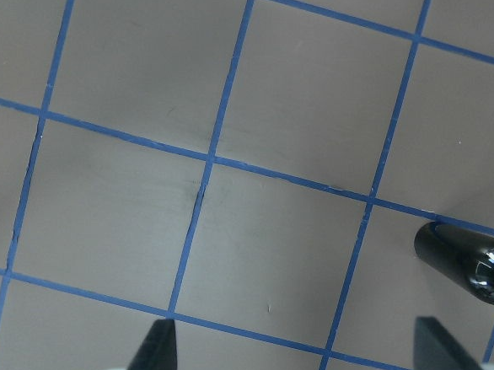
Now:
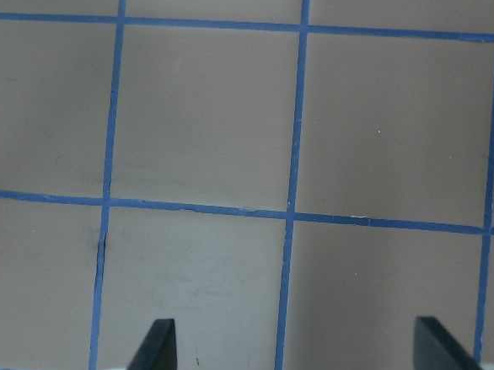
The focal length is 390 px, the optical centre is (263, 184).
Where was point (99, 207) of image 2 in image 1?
[203, 162]
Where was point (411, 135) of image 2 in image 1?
[485, 151]
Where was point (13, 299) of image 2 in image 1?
[108, 230]
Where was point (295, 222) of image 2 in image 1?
[374, 206]
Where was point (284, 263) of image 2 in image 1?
[358, 239]
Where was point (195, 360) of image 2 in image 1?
[266, 307]
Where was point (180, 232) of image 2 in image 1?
[273, 197]
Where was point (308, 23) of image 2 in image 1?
[421, 34]
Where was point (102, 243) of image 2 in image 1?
[201, 194]
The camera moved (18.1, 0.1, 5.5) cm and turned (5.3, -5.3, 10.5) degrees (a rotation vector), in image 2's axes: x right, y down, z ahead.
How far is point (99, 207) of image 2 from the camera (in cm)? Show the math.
In image 1: (203, 162)
Lens distortion: small
With the camera's turn undone = (203, 162) rotated by (-5.3, 5.3, -10.5) degrees = (240, 206)
Parallax in x = 240 - 99 = 141 px
Pixels from centre = 240 - 263 = -23 px
Depth = (focal length * move right - pixels from centre * move ahead) / parallax = (390 * 18.1 - (-23) * 5.5) / 141 = (7059 - (-126.5)) / 141 = 7185.5 / 141 = 51.0 cm
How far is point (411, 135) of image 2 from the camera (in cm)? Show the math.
In image 1: (485, 151)
Lens distortion: small
With the camera's turn undone = (485, 151) rotated by (-5.3, 5.3, -10.5) degrees = (526, 141)
Parallax in x = 526 - 411 = 115 px
Pixels from centre = 526 - 263 = 263 px
Depth = (focal length * move right - pixels from centre * move ahead) / parallax = (390 * 18.1 - 263 * 5.5) / 115 = (7059 - 1446.5) / 115 = 5612.5 / 115 = 48.8 cm
